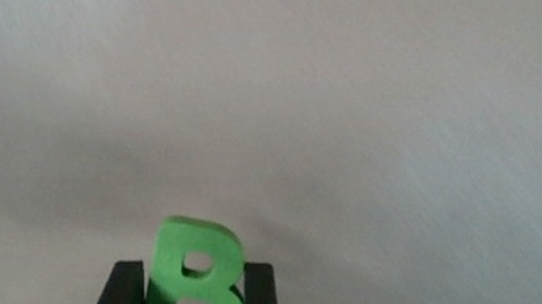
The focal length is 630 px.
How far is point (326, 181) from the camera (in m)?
0.207
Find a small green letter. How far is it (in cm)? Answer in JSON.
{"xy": [199, 285], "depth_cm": 14.7}
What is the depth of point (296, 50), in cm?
20.5
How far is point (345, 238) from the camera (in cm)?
20.8
